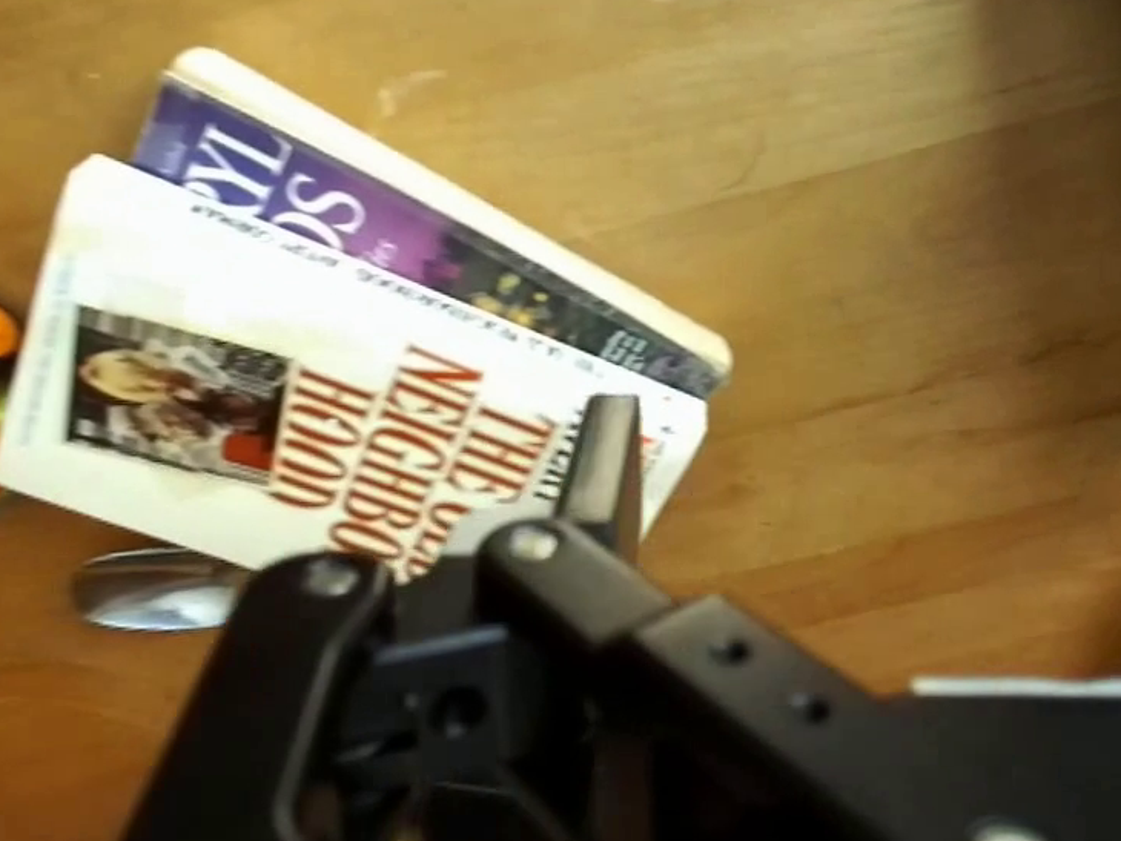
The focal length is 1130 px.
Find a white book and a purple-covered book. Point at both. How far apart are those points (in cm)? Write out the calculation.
White book: pixel (269, 405), depth ≈ 31.9 cm
Purple-covered book: pixel (235, 160), depth ≈ 29.8 cm
Gap across the image ≈ 6.7 cm
Depth gap = 31.9 - 29.8 = 2.1 cm
Distance = sqrt(gap across the image^2 + depth gap^2) = sqrt(6.7^2 + 2.1^2) = 7.0 cm
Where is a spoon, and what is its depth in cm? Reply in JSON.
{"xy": [160, 590], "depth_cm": 39.0}
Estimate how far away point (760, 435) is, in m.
0.382
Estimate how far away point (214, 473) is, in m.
0.330
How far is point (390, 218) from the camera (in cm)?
30.9
